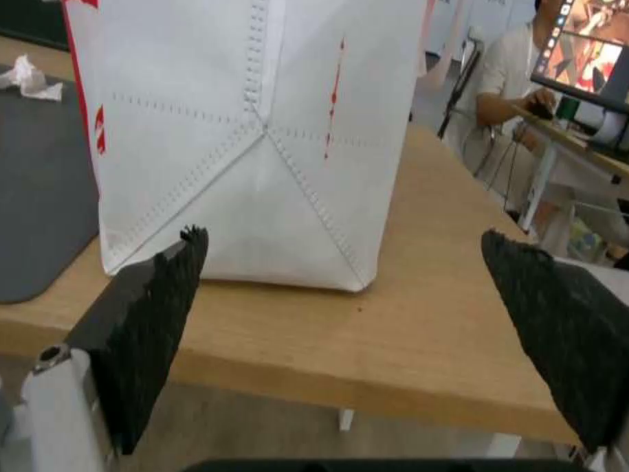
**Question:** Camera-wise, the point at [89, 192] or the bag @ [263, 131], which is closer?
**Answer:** The bag @ [263, 131]

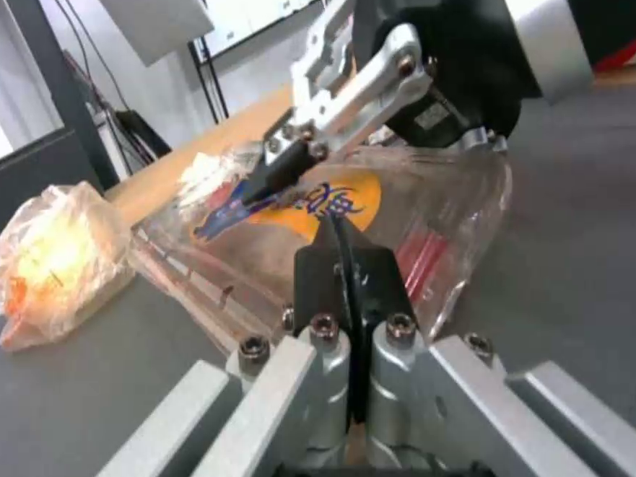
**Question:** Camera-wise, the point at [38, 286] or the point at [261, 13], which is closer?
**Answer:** The point at [38, 286]

